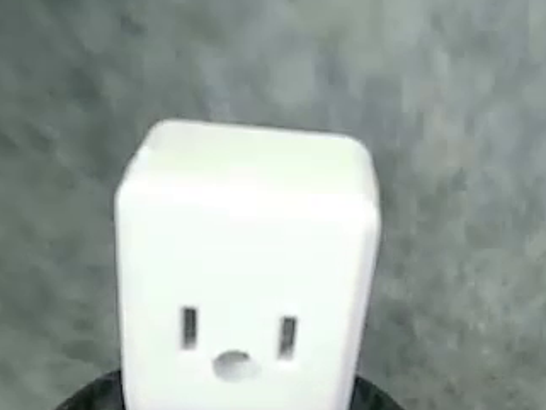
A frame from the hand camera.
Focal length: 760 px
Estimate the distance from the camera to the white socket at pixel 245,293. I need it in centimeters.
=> I'd say 9.7 centimeters.
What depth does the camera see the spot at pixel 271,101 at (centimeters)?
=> Depth: 13.2 centimeters.
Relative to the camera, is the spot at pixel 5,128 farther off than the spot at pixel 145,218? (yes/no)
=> yes
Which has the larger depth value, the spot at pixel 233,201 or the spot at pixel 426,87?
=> The spot at pixel 426,87 is the more distant one.
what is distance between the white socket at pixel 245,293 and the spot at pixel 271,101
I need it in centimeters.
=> Around 4.5 centimeters.
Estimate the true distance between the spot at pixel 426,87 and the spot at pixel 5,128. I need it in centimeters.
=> I'd say 7.1 centimeters.
